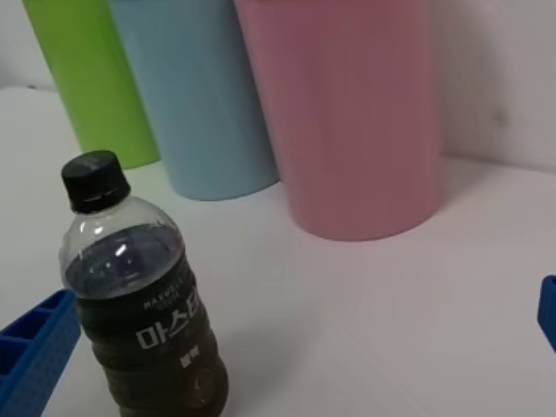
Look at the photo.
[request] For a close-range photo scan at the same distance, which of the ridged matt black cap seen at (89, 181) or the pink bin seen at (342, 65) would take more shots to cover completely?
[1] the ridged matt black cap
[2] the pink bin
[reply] [2] the pink bin
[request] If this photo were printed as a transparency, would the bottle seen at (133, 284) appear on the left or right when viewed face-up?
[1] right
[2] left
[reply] [2] left
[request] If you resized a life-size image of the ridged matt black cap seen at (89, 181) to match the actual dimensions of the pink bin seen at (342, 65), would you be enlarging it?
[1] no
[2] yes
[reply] [2] yes
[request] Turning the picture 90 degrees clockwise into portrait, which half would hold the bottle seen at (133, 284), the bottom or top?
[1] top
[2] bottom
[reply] [1] top
